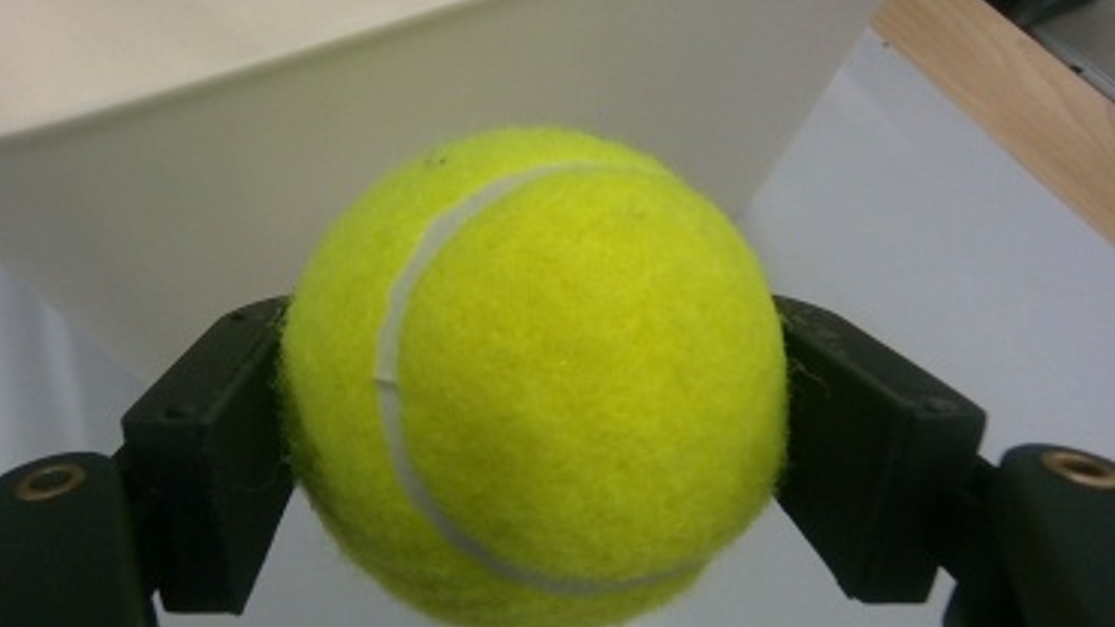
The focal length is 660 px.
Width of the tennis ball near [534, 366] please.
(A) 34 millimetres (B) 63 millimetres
(B)

